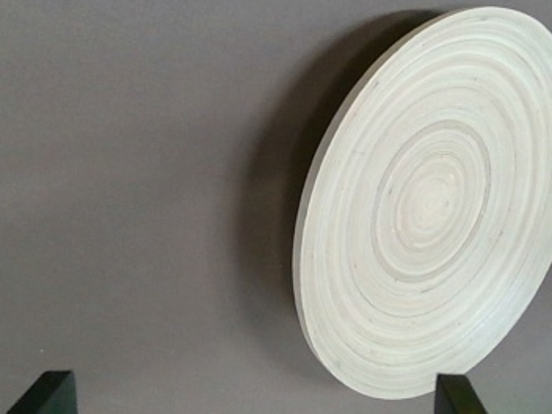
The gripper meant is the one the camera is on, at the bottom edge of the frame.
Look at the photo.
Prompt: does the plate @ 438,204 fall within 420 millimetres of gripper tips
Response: Yes.

